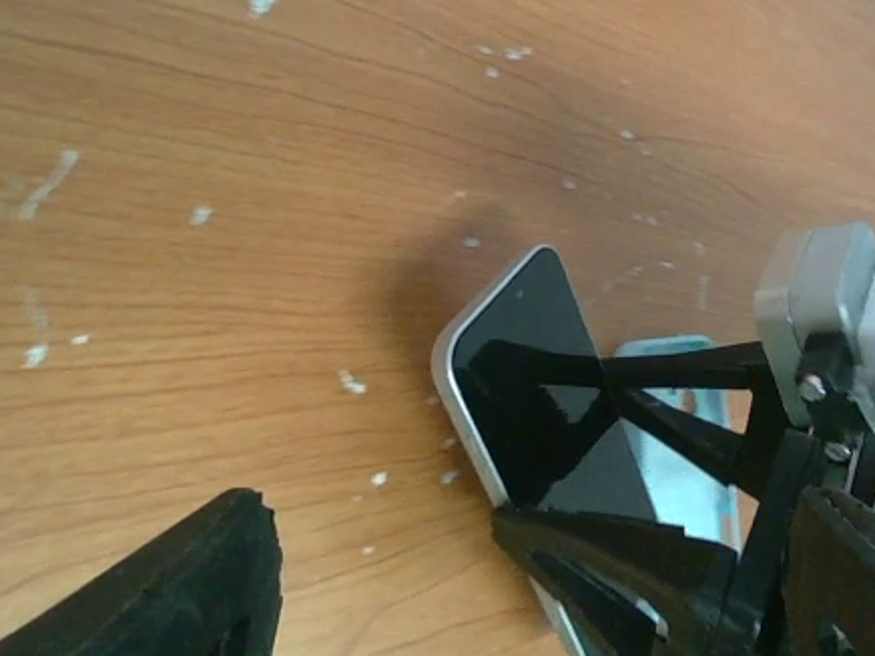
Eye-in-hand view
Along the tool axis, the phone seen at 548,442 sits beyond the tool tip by 5.4 inches.
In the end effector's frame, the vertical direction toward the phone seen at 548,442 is down.
